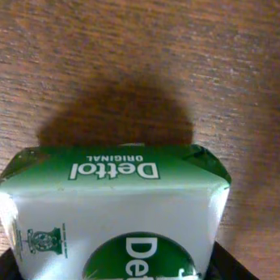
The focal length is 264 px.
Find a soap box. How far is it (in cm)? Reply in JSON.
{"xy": [112, 202], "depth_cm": 5.7}
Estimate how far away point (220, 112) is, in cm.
7.8
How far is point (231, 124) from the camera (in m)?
0.08
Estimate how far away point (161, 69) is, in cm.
7.3
